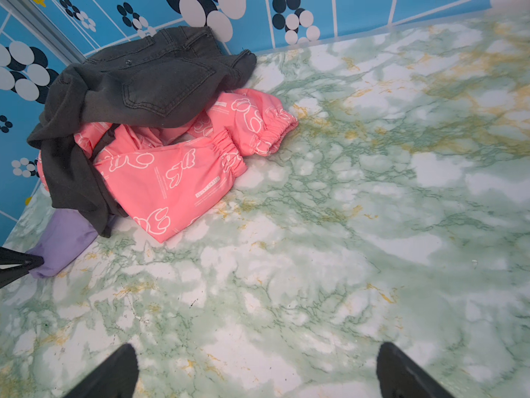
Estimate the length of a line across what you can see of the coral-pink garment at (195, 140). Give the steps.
Real size ~ 26.3 cm
Edges: (121, 205), (253, 90)
Apparent size = sqrt((253 - 121)**2 + (205 - 90)**2) = 175 px
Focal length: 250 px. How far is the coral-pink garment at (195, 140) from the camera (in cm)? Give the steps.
Depth = focal length * real size / apparent size = 250 * 26.3 / 175 = 37.6 cm
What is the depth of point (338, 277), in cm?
25.4
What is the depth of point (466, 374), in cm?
19.2
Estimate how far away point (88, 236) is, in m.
0.43
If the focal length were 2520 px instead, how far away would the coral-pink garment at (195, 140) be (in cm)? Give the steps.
Depth = focal length * real size / apparent size = 2520 * 26.3 / 175 = 378.7 cm
